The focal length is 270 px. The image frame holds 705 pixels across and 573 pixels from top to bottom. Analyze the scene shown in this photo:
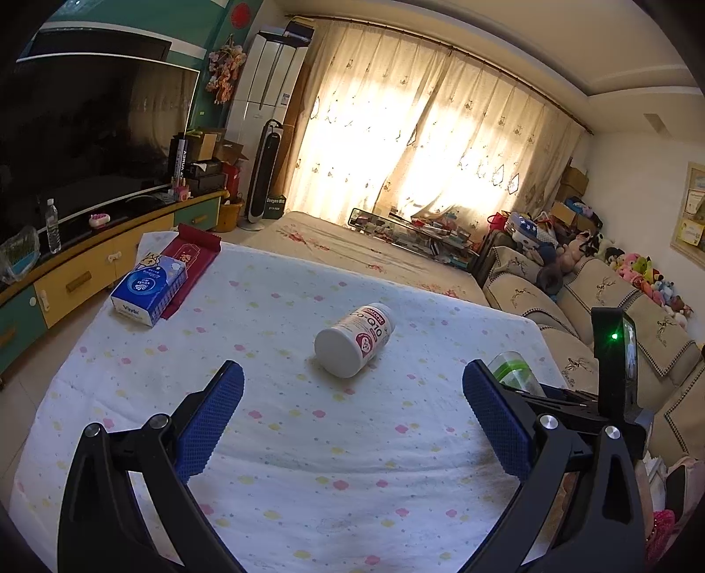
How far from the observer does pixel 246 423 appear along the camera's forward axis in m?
0.17

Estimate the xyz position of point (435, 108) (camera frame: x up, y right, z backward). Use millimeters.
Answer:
(1794, 846, -2134)

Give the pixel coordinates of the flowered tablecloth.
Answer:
(287, 441)

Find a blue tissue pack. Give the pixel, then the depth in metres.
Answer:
(148, 291), 0.201 metres

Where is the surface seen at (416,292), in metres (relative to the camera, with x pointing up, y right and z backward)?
(-0.003, 0.092, -0.369)

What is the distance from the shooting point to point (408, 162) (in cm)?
246.9

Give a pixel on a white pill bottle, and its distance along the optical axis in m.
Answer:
(355, 340), 0.217 m

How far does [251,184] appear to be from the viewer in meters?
2.13

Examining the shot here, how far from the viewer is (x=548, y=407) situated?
151 mm

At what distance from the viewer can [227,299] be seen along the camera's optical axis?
267mm

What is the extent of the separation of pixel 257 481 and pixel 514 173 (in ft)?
10.16

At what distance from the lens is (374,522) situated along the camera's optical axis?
0.13 m

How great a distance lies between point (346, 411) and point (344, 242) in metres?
2.00

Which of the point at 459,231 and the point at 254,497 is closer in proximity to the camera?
the point at 254,497

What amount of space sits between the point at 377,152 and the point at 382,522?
109.98 inches

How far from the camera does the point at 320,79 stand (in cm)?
211.8

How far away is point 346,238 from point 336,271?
1.92 meters

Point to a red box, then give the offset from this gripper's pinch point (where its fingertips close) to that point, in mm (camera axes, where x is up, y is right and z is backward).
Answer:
[194,260], offset (70, -182, -149)

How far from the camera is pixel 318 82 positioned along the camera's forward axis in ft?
7.01

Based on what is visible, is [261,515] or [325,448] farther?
[325,448]

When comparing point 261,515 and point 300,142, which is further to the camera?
point 300,142

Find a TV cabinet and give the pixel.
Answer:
(88,273)
